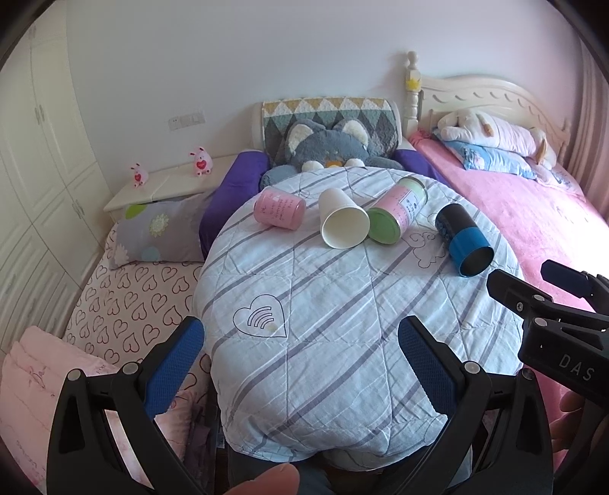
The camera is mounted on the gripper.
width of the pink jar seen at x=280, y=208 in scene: 8.0 centimeters
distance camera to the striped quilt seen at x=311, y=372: 22.5 centimeters
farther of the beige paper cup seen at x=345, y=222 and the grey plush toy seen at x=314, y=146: the grey plush toy
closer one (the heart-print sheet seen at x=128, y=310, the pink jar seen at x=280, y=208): the pink jar
